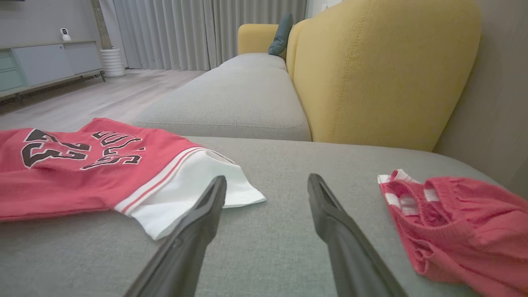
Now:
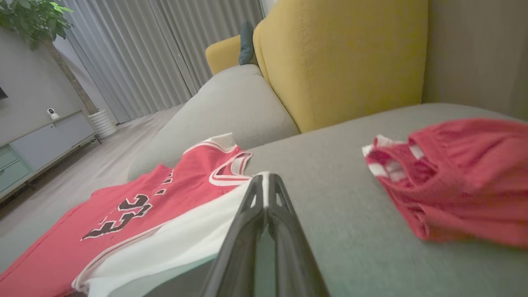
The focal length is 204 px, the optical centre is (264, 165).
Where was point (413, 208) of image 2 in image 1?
[421, 244]
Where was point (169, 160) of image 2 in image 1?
[179, 122]
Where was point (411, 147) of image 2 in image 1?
[425, 189]
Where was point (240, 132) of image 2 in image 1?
[257, 119]
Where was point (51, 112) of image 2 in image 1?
[64, 32]
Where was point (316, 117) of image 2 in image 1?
[335, 131]
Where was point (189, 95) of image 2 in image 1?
[208, 65]
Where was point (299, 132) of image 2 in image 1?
[312, 139]
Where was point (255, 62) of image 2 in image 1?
[283, 57]
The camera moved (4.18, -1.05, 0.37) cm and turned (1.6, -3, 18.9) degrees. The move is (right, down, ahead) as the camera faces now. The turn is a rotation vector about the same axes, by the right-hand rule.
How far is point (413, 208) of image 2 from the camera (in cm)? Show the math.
Match in image 1: (421, 244)
Lens distortion: small
Without the rotation = (421, 244) rotated by (-1.6, 3, -18.9) degrees = (459, 194)
Disparity in x = 459 − 413 = 46 px
Pixels from centre = 459 − 264 = 195 px
Depth = (focal length × move right − pixels from centre × move ahead) ÷ disparity = (204 × 4.18 − 195 × 0.37) ÷ 46 = (852.72 − 72.15) ÷ 46 = 780.57 ÷ 46 = 17.0 cm
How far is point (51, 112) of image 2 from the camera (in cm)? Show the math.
Match in image 1: (64, 32)
Lens distortion: too large to triangulate
Estimated depth ≈ 241.8 cm
